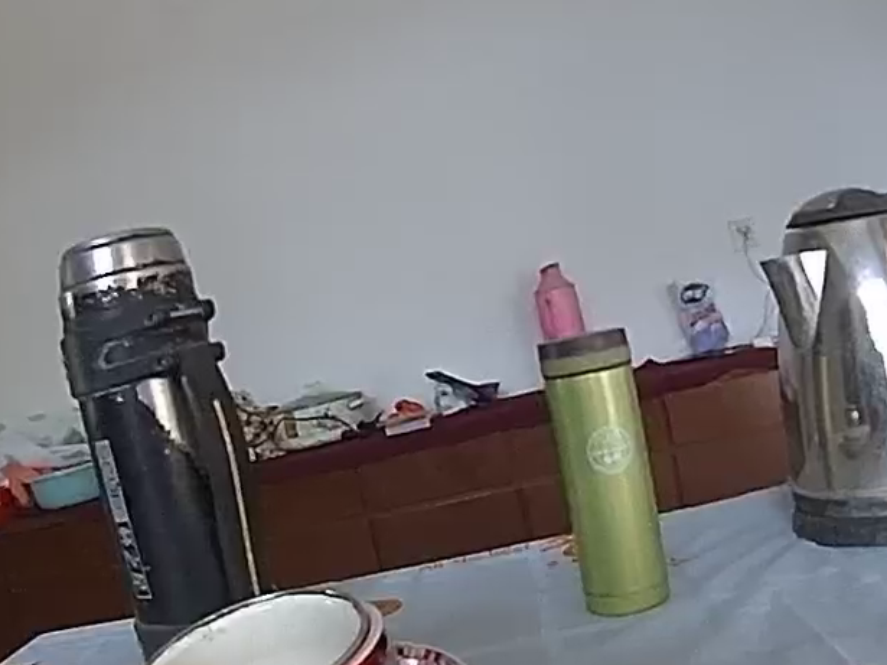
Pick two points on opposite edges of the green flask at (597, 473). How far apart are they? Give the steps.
Physical span: about 6.0 cm
Edge pixels: (559, 480), (650, 464)
Span in the image = sqrt((650 - 559)^2 + (480 - 464)^2) = 92 px
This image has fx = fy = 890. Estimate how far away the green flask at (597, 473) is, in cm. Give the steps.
Depth = focal length * physical span / span in the image = 890 * 6.0 / 92 = 58.0 cm
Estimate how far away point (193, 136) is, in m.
2.640
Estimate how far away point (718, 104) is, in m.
2.486
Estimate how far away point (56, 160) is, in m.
2.689
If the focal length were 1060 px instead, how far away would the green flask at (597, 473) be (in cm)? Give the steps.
Depth = focal length * physical span / span in the image = 1060 * 6.0 / 92 = 69.1 cm
